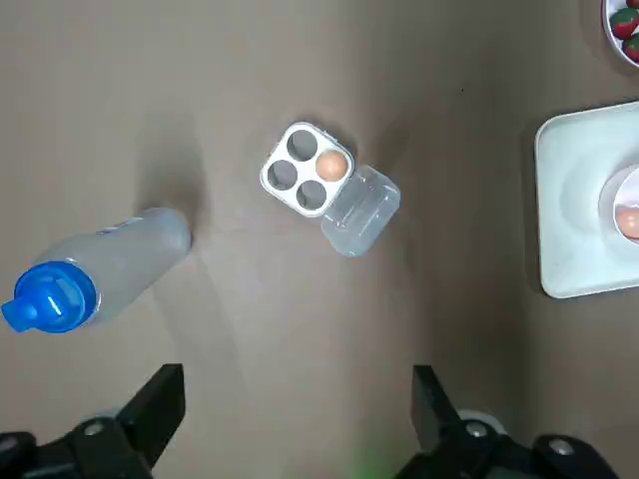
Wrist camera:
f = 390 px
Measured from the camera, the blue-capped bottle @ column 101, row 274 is 350 millimetres away.
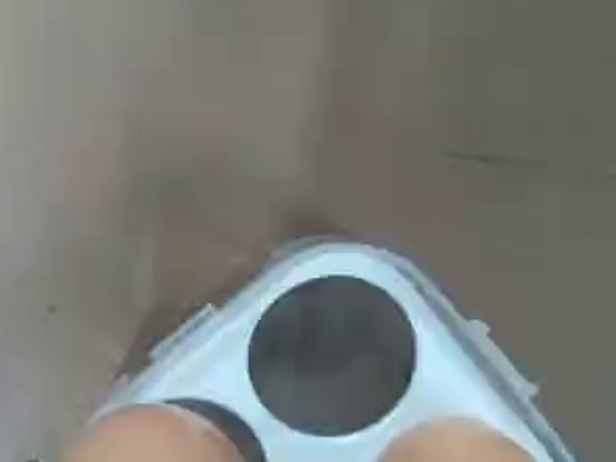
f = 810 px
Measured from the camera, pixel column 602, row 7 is 225 millimetres away.
